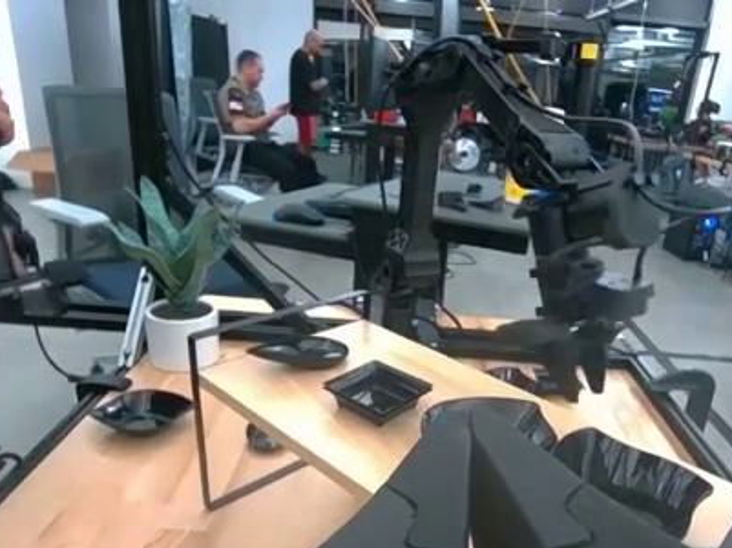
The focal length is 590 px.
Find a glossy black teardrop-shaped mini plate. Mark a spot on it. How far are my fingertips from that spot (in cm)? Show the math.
Where the fingertips would meet: pixel (470, 434), depth: about 10.9 cm
Glossy black teardrop-shaped mini plate: pixel (311, 353), depth: about 50.5 cm
Ahead = object depth - fingertip depth = 50.5 - 10.9 = 39.6 cm
Right of the fingertips: about -9.7 cm
Down from the fingertips: about -0.1 cm
Straight-line distance = sqrt(ahead^2 + right^2 + down^2) = sqrt(39.6^2 + (-9.7)^2 + (-0.1)^2) = 40.8 cm
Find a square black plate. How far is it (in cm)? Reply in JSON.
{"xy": [375, 389], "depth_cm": 45.9}
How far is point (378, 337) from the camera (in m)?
0.594
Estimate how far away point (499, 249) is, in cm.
118.1
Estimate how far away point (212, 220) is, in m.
0.730
